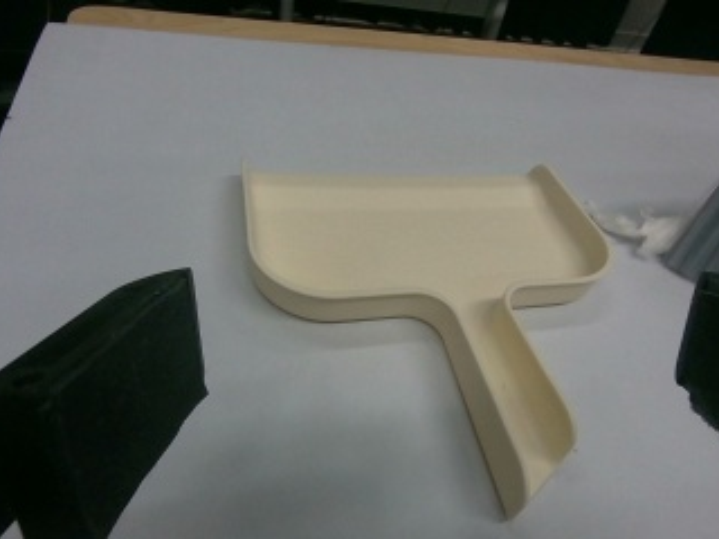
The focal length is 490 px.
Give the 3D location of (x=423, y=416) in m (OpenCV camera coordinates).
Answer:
(0.024, 0.054, 0.177)

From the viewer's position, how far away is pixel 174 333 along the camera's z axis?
0.080 meters

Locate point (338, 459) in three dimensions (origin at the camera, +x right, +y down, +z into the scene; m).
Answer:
(-0.007, 0.063, 0.162)

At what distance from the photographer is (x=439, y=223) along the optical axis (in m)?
0.253

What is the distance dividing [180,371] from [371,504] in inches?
3.80

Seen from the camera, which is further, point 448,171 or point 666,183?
point 666,183

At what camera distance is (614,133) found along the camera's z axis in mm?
368

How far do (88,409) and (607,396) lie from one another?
191mm

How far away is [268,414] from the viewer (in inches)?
6.69

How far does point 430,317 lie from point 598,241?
0.105 meters

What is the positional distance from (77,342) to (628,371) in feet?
0.684

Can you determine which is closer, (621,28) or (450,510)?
(450,510)

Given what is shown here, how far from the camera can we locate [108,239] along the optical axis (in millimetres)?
218

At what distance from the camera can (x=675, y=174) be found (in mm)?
337

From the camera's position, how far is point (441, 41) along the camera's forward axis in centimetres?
50.7

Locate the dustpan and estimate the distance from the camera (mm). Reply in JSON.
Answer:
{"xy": [412, 239], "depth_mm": 242}

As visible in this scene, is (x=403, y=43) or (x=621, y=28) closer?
(x=403, y=43)

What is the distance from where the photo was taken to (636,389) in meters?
0.197
